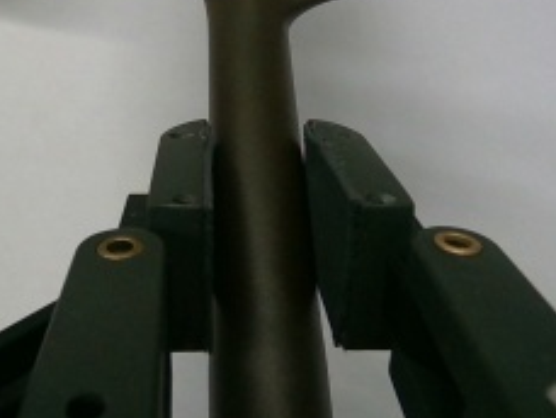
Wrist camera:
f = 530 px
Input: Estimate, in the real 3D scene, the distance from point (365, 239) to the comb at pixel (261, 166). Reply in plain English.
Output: The segment joining point (365, 239) and the comb at pixel (261, 166) has a length of 25 mm.
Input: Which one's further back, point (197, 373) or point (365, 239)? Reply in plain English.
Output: Comparing point (197, 373) with point (365, 239), the object at greater depth is point (197, 373).
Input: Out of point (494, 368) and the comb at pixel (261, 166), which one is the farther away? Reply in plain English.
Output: Of point (494, 368) and the comb at pixel (261, 166), the one with the larger depth is the comb at pixel (261, 166).
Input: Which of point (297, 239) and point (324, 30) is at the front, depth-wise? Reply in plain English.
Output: Checking point (297, 239) against point (324, 30), the one with less depth is point (297, 239).
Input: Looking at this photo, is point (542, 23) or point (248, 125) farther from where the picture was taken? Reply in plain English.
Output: Comparing point (248, 125) and point (542, 23), the more distant object is point (542, 23).
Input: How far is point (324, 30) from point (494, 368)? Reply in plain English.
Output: The direct distance between point (324, 30) and point (494, 368) works out to 184 mm.
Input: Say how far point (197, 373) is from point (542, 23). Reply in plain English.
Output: The 3D distance between point (197, 373) and point (542, 23) comes to 177 mm.
